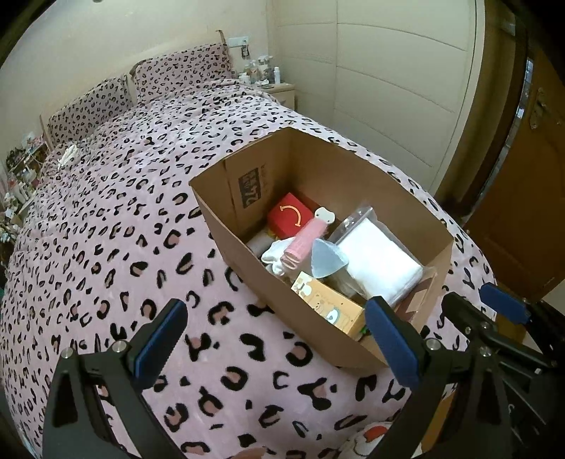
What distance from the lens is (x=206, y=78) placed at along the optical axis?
1.21 m

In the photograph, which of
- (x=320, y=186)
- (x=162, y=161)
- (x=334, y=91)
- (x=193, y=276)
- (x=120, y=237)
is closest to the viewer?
(x=320, y=186)

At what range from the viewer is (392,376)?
0.22 metres

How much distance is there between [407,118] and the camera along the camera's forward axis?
77.4 centimetres

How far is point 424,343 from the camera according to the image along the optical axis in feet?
0.21

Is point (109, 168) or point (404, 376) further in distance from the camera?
point (109, 168)

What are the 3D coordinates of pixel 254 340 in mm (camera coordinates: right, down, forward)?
(-29, 138, 262)

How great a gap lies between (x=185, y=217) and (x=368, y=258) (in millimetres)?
323

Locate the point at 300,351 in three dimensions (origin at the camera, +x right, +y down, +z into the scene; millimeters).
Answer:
(31, 152, 254)

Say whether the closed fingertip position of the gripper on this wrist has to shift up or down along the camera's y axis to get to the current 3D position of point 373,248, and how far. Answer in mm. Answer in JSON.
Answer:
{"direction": "up", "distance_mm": 22}

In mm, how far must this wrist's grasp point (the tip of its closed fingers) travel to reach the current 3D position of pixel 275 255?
114

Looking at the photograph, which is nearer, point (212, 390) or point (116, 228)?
point (212, 390)

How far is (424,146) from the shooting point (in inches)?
30.13

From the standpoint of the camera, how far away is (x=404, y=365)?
63 millimetres

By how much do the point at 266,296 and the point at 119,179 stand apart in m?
0.59

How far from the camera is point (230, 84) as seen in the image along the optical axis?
110.2 centimetres

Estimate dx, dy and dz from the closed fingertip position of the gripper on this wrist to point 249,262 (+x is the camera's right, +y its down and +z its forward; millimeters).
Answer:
(-23, -12, 54)

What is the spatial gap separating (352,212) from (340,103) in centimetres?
121.7

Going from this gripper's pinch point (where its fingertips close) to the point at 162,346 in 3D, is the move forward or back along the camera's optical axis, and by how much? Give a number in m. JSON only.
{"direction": "back", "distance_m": 0.055}

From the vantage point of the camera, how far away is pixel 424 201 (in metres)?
0.40

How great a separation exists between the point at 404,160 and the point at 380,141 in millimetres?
183

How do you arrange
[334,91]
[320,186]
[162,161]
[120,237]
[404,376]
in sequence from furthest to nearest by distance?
[334,91] → [162,161] → [120,237] → [320,186] → [404,376]

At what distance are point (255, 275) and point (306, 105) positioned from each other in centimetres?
163.6

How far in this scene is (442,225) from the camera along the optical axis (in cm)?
16.8

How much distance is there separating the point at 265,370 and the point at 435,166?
1.03 meters

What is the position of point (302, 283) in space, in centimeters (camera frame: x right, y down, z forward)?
(2.7, 4.9, 21.8)

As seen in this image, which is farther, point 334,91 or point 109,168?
point 334,91
